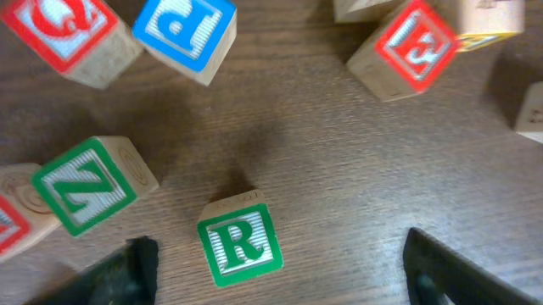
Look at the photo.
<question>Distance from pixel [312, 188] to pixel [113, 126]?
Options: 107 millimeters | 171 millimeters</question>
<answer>107 millimeters</answer>
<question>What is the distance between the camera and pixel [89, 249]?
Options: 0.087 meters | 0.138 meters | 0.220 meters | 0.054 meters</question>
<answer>0.138 meters</answer>
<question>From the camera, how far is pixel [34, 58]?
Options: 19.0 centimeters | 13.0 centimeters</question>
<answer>13.0 centimeters</answer>
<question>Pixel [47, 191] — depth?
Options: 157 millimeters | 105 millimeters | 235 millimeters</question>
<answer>105 millimeters</answer>
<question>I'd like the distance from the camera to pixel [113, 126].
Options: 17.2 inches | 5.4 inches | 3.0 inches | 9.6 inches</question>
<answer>5.4 inches</answer>
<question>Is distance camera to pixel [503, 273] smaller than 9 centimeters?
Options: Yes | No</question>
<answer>No</answer>
